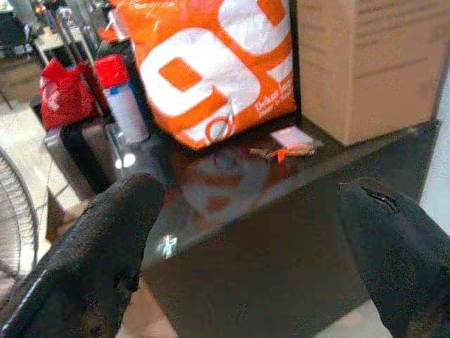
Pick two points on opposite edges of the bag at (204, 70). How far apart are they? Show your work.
Real size ≈ 31.5 cm
Edges: (141, 75), (292, 65)
Apparent size = √((292 - 141)² + (75 - 65)²) = 151 px
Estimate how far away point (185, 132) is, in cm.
59.0
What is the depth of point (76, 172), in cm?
111.6
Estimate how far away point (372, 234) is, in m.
0.078
